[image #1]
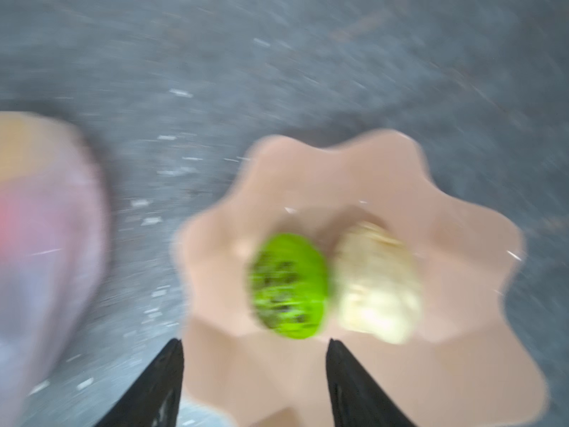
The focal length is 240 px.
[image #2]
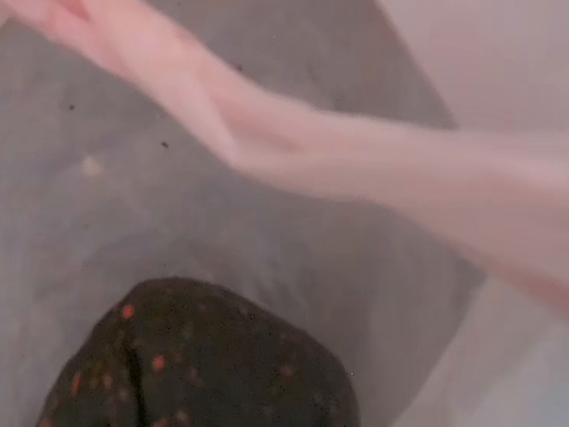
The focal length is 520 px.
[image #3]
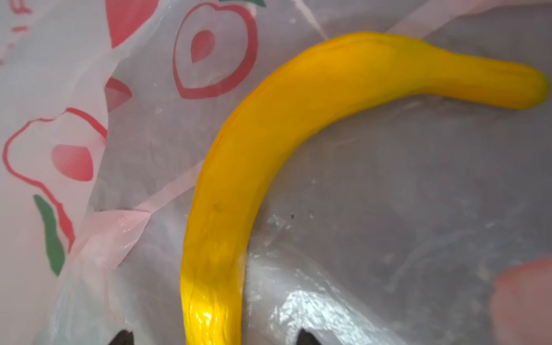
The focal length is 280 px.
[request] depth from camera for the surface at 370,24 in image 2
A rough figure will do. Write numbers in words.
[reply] Eleven centimetres.
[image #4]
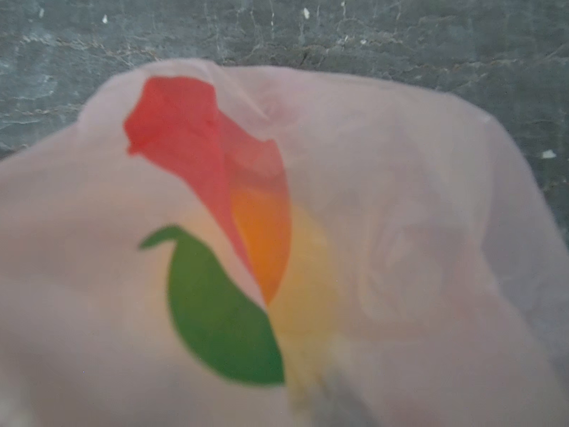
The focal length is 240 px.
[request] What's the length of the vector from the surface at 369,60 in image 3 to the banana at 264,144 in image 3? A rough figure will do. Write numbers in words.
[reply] Five centimetres.
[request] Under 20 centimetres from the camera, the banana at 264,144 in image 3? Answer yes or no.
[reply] Yes.
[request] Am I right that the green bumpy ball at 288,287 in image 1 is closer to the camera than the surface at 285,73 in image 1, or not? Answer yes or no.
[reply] Yes.
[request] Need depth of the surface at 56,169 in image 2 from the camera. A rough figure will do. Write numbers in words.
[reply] Ten centimetres.
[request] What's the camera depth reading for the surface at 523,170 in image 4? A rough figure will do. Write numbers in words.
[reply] Fifteen centimetres.
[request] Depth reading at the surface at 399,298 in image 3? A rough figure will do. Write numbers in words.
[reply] Twelve centimetres.
